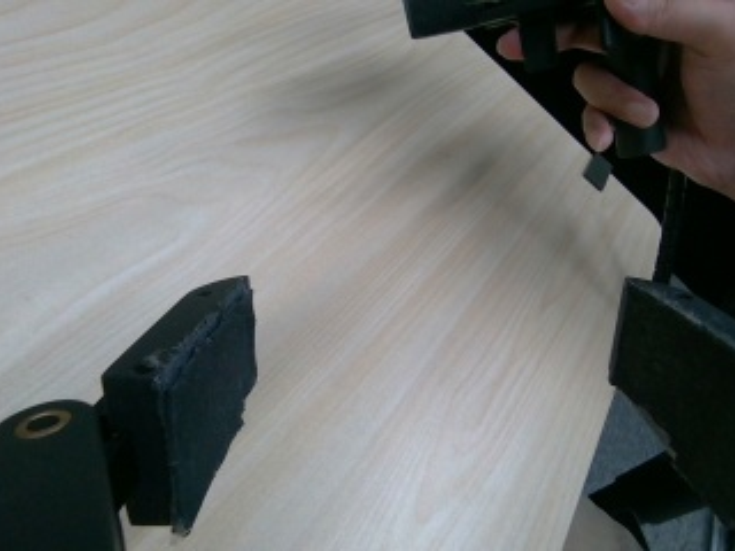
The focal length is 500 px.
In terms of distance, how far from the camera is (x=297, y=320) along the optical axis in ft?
0.763

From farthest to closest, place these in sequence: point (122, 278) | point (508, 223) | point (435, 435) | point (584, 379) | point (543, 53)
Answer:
1. point (508, 223)
2. point (584, 379)
3. point (543, 53)
4. point (435, 435)
5. point (122, 278)

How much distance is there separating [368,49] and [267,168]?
15.1cm

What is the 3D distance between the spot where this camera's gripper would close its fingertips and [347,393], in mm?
124

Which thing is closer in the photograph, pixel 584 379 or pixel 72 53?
pixel 72 53

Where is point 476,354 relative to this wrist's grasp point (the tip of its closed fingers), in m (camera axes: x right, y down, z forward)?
(0.044, 0.035, 0.154)

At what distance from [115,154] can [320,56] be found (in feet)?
0.520

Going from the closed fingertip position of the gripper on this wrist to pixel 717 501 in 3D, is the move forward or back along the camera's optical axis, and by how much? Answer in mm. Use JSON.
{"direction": "back", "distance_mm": 41}

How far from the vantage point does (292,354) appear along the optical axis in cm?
22.3

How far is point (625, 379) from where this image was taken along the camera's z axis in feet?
0.308

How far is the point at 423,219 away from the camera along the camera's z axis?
300 mm

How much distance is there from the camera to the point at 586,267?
34.8cm

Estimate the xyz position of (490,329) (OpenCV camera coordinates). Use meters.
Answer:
(0.070, 0.031, 0.280)

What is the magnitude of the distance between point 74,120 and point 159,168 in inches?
1.64

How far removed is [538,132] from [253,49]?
23.6 cm

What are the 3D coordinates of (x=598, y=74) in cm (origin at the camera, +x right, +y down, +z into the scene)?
(11.9, -10.3, 25.0)

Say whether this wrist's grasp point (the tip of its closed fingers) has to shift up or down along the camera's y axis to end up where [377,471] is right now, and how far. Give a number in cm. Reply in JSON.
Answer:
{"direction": "down", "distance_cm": 7.7}

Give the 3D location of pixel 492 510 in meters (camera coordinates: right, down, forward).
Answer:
(0.058, 0.109, 0.227)

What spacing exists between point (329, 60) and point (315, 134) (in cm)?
7.2

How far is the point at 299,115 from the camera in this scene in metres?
0.297

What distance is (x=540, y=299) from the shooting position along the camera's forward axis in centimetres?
31.1

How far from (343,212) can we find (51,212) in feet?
0.440

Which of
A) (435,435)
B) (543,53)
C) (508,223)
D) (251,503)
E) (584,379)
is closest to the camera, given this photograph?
(251,503)

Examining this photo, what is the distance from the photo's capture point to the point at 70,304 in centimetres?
19.5

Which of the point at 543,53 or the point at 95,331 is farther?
the point at 543,53

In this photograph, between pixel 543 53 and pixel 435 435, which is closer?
pixel 435 435

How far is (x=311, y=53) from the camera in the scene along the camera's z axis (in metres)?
0.330
